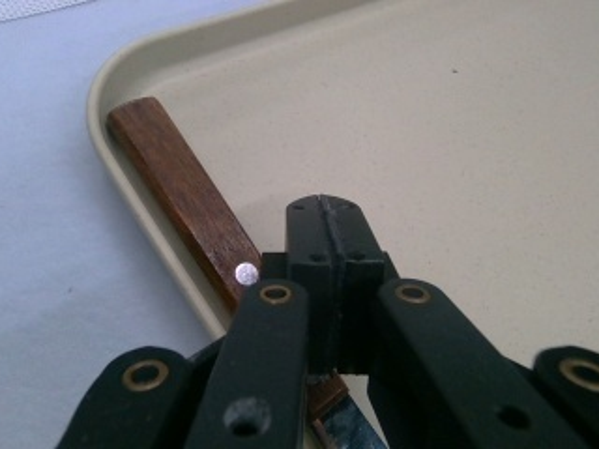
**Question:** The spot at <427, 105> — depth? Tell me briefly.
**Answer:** From the viewpoint of this photo, the spot at <427, 105> is 16.3 cm away.

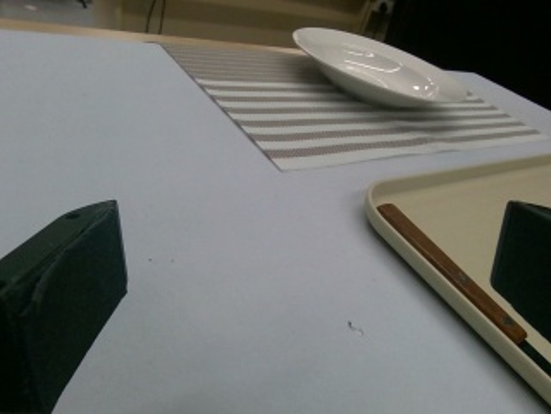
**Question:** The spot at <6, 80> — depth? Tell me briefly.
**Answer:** From the viewpoint of this photo, the spot at <6, 80> is 25.9 cm away.

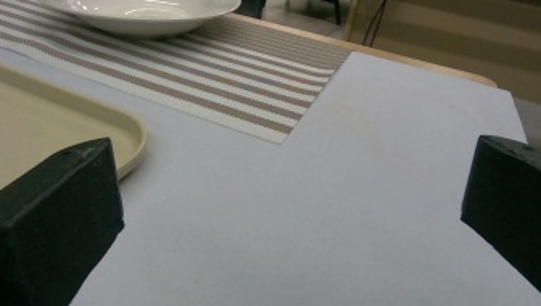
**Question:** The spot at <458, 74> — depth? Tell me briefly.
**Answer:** From the viewpoint of this photo, the spot at <458, 74> is 44.9 cm away.

